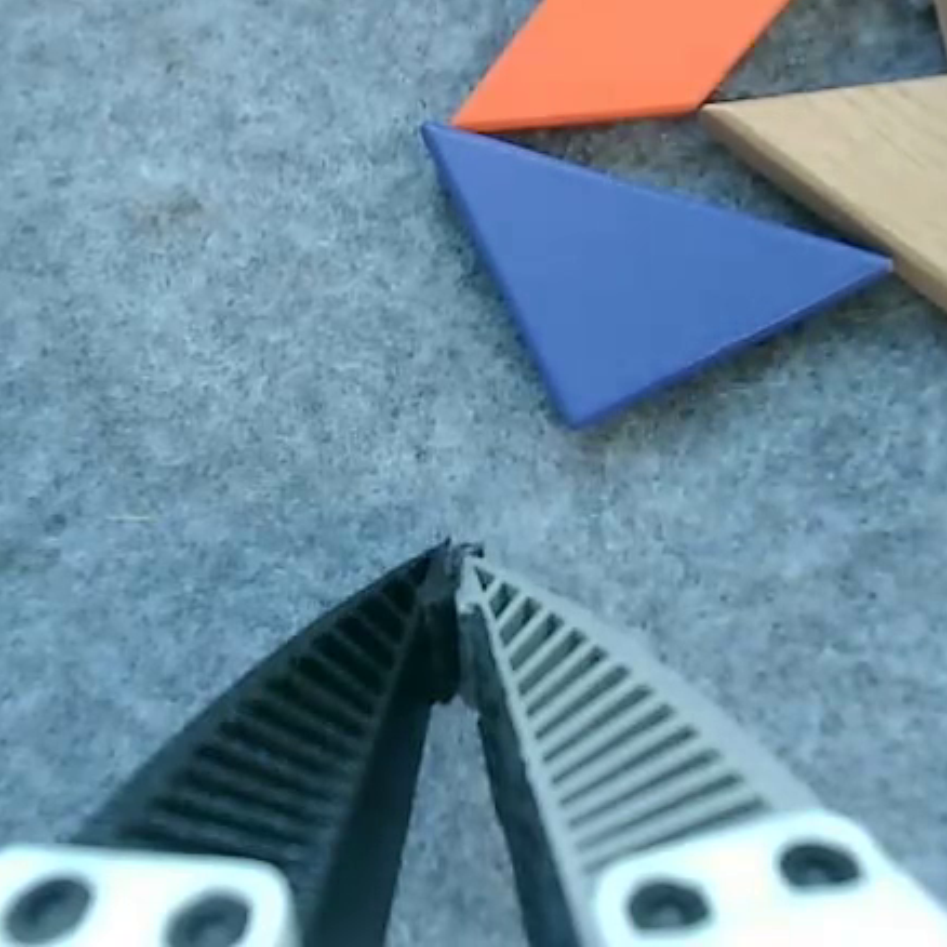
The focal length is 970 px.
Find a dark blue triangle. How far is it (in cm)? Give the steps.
Position in the image: (651, 279)
Opposite edges: (589, 421), (658, 189)
Span in pixels = sqrt((658 - 589)^2 + (421 - 189)^2) = 242 px
Real span: about 3.1 cm
Distance from the camera = focal length * real span / span in pixels = 970 * 3.1 / 242 = 12.4 cm
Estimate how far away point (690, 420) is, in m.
0.133
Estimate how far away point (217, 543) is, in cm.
13.9
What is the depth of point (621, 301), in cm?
12.6
